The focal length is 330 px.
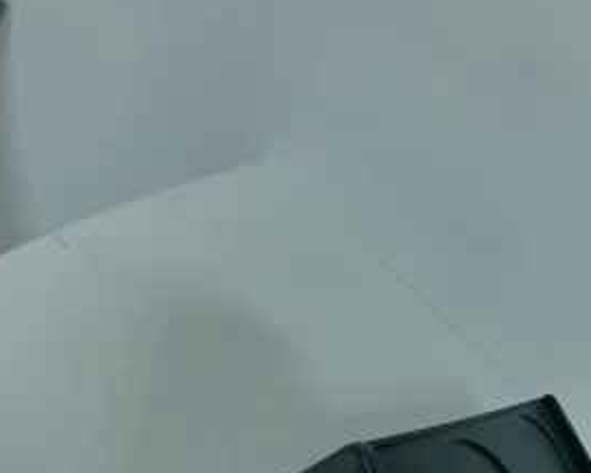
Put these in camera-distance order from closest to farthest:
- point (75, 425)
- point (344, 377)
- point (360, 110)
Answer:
point (75, 425)
point (344, 377)
point (360, 110)

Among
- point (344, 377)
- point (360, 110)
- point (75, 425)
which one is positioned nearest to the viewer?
point (75, 425)

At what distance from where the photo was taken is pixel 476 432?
0.11m

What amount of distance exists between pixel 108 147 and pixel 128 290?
11.62 inches

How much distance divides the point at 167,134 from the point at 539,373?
53.6cm

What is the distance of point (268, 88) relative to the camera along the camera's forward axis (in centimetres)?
34.7

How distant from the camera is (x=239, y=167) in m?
0.38

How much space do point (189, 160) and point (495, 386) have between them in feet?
1.46

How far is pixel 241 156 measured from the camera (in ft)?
1.24

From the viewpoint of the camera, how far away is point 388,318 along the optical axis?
296mm

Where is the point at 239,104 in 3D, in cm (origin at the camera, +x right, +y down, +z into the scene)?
(-6.0, -13.9, 36.1)

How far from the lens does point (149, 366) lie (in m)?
0.18

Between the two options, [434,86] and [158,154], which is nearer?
[434,86]

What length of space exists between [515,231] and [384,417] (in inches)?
9.04

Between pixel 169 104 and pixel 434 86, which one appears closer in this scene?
pixel 434 86

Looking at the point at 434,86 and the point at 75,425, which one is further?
the point at 434,86

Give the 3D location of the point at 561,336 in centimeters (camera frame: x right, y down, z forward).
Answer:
(30.6, 9.9, 29.3)

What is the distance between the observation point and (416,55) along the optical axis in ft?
0.95

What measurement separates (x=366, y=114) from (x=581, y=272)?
0.28 m

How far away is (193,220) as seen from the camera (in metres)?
0.28

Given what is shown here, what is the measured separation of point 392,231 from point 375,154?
8.0 centimetres

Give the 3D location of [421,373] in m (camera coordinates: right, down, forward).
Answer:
(0.112, 0.120, 0.263)

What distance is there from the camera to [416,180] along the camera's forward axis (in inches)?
12.60
